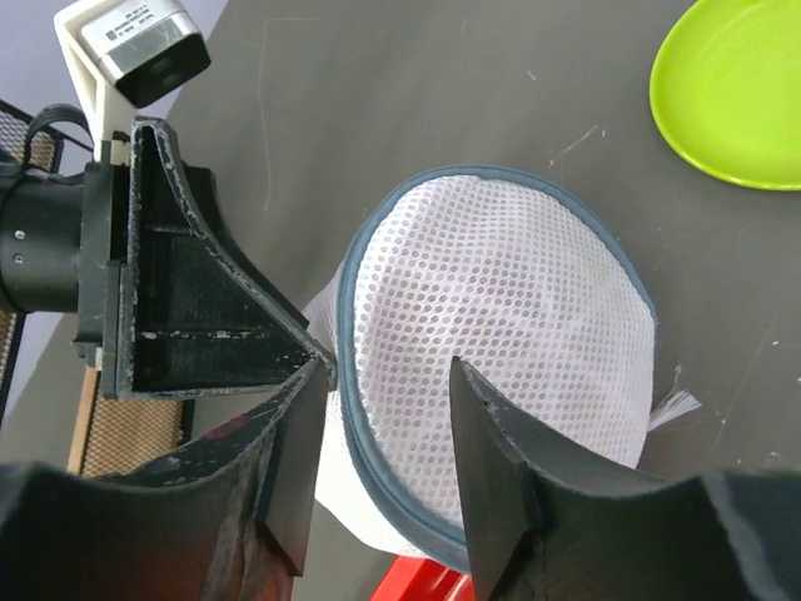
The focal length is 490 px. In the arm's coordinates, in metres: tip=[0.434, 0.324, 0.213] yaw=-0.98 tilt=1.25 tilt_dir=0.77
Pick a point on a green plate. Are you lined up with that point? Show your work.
Green plate: at (727, 68)
Where the gripper would land, going straight down: (433, 388)
Gap right in the image: about 0.143 m
Gap up in the image: about 0.206 m
Image right, in the arm's axes = (cos(yaw), sin(yaw)) = (cos(-0.98), sin(-0.98)) = (0.557, -0.830)
Image up, in the arm's axes = (-sin(yaw), cos(yaw)) = (0.830, 0.557)
Move = gap right * image right + gap up * image up = 0.143 * (0.557, -0.830) + 0.206 * (0.830, 0.557) = (0.251, -0.004) m
Goal = tip + move = (0.434, 0.324) + (0.251, -0.004) = (0.685, 0.320) m
Distance to move = sqrt(0.251^2 + (-0.004)^2) = 0.251 m
Lined up (within 0.02 m)? 0.251 >= 0.02, so no
